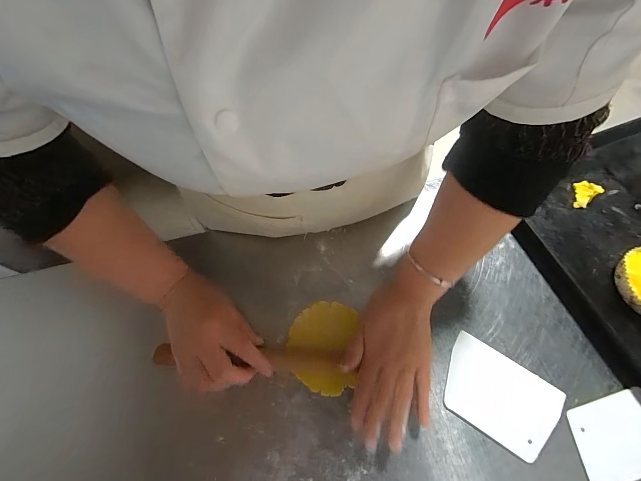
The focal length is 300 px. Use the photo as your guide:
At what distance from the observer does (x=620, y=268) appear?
1.380 feet

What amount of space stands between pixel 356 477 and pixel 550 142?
0.380 meters

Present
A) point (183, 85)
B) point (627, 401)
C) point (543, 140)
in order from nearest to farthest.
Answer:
point (183, 85) < point (543, 140) < point (627, 401)

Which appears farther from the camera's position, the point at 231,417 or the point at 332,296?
the point at 332,296

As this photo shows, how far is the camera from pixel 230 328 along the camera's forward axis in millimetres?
339

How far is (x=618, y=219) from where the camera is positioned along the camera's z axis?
484 mm

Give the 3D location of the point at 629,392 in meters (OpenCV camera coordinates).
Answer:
(0.377, 0.185, 0.369)

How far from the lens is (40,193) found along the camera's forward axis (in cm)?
26.4

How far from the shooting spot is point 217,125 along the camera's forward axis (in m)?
0.164

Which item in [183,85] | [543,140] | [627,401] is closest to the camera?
[183,85]

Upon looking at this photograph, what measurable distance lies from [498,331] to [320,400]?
0.252 m

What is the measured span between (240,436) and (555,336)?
1.356 feet

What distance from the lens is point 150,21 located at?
0.432ft

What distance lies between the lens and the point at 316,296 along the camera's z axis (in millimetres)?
415

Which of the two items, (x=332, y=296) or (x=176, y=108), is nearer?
(x=176, y=108)

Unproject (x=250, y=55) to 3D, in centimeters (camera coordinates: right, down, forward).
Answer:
(-3.3, -8.8, 14.4)

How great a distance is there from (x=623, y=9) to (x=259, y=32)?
19.5 centimetres

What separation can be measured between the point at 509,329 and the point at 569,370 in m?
0.076

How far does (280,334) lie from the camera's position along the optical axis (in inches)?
15.50

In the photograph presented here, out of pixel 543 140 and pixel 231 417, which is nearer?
pixel 543 140

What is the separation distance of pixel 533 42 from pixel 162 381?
83.8cm

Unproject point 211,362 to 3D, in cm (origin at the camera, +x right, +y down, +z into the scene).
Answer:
(-11.2, 12.5, 31.2)

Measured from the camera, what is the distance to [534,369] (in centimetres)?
38.2
